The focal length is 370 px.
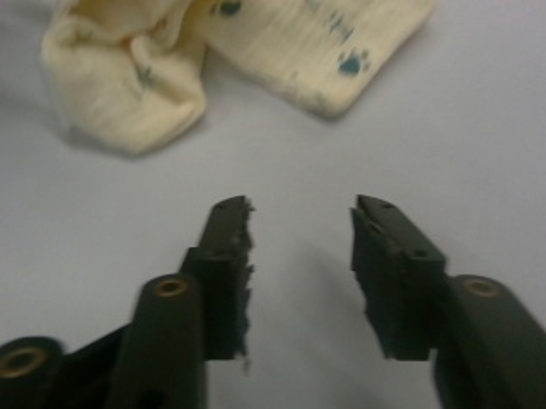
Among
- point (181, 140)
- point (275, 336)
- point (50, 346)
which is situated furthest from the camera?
point (181, 140)

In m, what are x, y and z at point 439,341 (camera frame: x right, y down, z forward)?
(0.031, 0.025, 0.069)

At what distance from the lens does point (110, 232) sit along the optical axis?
0.461 feet

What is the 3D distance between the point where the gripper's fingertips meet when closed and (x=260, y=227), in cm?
2.8

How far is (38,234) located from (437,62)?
0.615 ft

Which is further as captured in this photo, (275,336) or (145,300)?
(275,336)

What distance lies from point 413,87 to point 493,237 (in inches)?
2.96

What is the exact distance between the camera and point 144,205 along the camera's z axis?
0.478ft

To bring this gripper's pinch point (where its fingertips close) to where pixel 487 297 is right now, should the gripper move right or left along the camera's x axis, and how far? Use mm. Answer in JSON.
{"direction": "right", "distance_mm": 30}

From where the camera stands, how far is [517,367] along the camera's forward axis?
50mm

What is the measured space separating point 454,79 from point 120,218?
0.15 meters

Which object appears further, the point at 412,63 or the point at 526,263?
the point at 412,63

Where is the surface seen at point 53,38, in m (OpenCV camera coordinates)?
(-0.092, -0.070, 0.154)

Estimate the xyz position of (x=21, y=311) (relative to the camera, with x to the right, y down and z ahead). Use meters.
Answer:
(-0.088, 0.037, 0.128)

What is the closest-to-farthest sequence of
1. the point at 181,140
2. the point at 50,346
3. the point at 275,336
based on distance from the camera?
1. the point at 50,346
2. the point at 275,336
3. the point at 181,140

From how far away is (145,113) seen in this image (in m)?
0.16

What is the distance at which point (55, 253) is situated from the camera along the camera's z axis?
5.43 inches

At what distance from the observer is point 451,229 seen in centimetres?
13.1

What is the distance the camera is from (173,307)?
63mm

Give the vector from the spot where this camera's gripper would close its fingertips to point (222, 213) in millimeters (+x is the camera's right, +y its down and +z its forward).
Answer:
(-20, -4, -19)

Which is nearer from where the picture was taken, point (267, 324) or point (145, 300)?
point (145, 300)

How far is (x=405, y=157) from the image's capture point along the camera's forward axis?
147 mm

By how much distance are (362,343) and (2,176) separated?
161 mm

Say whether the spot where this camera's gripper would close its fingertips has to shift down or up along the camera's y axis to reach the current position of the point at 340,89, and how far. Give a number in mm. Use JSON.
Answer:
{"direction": "up", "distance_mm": 57}

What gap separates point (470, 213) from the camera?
133 mm

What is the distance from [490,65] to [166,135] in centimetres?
14.9
